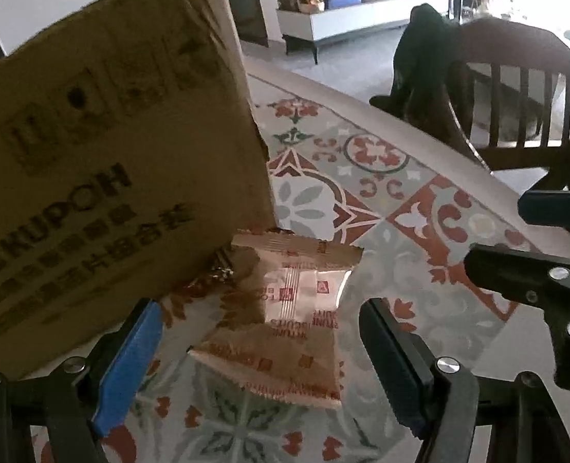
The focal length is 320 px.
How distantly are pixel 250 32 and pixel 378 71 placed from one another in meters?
1.43

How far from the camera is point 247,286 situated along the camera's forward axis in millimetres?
138

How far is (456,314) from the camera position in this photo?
144 millimetres

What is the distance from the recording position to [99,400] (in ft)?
0.20

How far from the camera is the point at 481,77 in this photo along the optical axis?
321mm

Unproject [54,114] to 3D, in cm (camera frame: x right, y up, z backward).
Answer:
(-7.4, 3.8, -7.7)

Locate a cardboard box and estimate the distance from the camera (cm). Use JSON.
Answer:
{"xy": [59, 189], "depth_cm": 9.4}

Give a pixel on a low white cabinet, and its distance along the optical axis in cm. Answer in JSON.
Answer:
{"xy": [356, 16], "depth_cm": 186.9}

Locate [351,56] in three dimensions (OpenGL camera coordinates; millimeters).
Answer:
(514, 1283, -2054)

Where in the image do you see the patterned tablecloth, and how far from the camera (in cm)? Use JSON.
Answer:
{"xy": [243, 450], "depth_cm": 11.8}

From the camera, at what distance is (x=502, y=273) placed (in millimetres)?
95

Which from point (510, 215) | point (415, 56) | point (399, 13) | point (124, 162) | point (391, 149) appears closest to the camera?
point (124, 162)

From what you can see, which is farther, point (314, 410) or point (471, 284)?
point (471, 284)

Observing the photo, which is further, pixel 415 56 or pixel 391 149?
pixel 415 56

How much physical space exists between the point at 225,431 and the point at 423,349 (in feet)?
0.32

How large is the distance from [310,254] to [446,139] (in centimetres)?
23.8

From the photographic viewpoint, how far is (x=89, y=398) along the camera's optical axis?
60 mm

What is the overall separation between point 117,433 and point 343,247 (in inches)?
6.12

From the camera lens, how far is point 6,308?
105 mm

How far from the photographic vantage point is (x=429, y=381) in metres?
0.07
